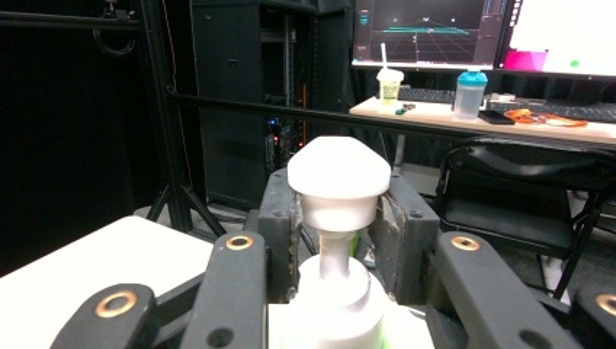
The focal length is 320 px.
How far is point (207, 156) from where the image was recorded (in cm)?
176.1

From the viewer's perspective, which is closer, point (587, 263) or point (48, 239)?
point (48, 239)

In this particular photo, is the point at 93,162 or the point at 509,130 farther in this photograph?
the point at 93,162

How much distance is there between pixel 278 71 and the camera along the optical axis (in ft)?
6.71

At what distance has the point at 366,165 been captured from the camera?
0.293 ft

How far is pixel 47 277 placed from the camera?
51.6 centimetres

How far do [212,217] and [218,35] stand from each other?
891 mm

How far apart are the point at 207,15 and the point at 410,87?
1.01 metres

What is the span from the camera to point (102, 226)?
1449mm

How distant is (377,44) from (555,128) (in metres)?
0.78

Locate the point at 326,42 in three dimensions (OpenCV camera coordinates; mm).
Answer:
(104, -726, 1744)

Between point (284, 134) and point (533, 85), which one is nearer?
point (533, 85)

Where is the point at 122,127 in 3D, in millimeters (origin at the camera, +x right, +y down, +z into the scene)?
(-843, -214, 1434)

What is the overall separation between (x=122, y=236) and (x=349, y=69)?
4.338 ft

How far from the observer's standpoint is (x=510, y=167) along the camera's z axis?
95.0 cm

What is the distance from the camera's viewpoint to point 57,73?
1145mm

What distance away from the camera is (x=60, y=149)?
3.981 ft
